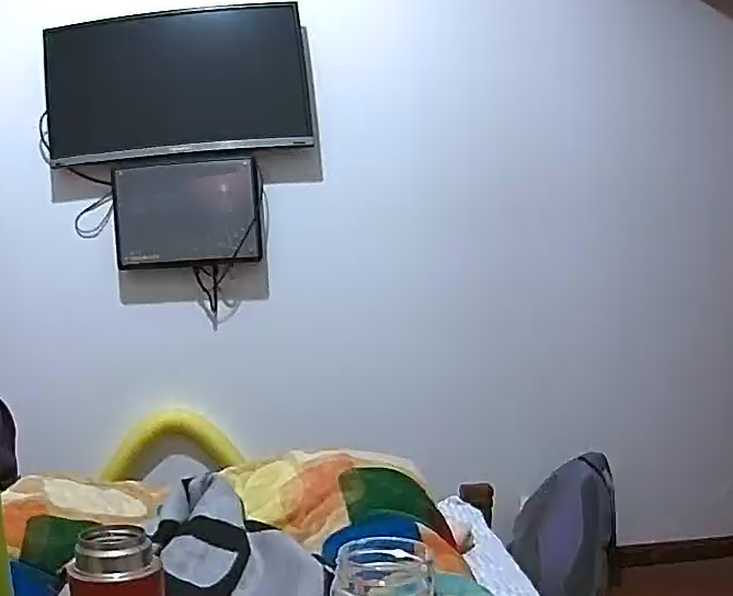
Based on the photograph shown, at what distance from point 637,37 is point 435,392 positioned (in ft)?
4.640

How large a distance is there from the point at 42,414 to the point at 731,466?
2312 millimetres

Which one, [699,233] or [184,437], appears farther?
[699,233]

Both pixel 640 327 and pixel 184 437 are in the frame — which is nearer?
pixel 184 437

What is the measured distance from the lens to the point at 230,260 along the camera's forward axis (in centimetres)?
182.2

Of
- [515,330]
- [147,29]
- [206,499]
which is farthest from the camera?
[515,330]

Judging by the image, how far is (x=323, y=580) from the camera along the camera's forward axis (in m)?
0.640

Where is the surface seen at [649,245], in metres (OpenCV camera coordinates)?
(0.925, -0.213, 2.067)

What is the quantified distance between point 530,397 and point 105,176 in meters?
1.384

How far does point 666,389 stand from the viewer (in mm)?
2078

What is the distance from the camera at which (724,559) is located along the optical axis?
2152 millimetres

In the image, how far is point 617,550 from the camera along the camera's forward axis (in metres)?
2.064

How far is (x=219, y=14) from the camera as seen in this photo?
1.812 m

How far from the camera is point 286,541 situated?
0.717 m

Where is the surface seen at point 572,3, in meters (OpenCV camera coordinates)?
(0.740, -0.988, 2.041)

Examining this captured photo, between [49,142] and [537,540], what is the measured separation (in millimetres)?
1745

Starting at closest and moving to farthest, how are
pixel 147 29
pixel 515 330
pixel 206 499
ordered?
pixel 206 499 < pixel 147 29 < pixel 515 330

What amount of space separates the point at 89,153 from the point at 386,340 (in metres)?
0.975

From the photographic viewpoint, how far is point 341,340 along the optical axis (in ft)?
6.300

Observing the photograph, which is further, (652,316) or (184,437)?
(652,316)

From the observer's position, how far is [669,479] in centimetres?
208.6

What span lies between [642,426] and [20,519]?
1.861 m

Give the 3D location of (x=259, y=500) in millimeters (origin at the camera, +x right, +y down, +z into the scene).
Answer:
(-174, 333, 1075)
